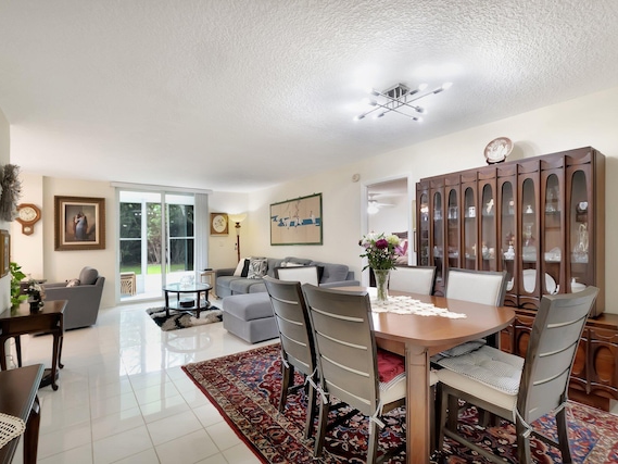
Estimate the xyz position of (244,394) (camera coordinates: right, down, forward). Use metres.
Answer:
(-0.52, 1.33, 2.55)

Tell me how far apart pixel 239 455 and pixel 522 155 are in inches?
133

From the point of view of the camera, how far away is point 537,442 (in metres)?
1.90

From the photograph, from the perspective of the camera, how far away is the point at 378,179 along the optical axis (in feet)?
14.5

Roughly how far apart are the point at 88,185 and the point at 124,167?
1565 mm

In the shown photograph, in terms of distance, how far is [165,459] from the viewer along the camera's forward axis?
6.06 ft

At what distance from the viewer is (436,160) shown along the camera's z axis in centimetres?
366

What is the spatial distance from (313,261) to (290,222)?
1108 mm

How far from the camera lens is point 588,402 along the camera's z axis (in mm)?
2311

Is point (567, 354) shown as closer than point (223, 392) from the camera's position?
Yes

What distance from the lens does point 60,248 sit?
565 cm

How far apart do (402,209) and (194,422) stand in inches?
257

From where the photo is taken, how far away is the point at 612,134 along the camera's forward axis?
2.44 metres

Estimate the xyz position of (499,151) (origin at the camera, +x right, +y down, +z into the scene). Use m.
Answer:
(1.83, -0.77, 2.97)

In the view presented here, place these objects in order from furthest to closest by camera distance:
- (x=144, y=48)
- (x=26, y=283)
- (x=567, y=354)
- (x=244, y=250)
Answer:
(x=244, y=250)
(x=26, y=283)
(x=144, y=48)
(x=567, y=354)

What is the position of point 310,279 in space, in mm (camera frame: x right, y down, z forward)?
(13, 469, 3053)

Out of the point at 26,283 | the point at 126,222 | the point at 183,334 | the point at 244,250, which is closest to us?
the point at 26,283

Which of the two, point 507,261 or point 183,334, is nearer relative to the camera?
point 507,261

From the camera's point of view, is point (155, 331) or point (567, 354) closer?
point (567, 354)

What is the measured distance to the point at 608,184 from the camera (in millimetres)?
2456

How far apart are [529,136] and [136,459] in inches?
156

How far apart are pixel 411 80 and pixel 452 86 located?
366 millimetres

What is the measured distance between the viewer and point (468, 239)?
3120 mm
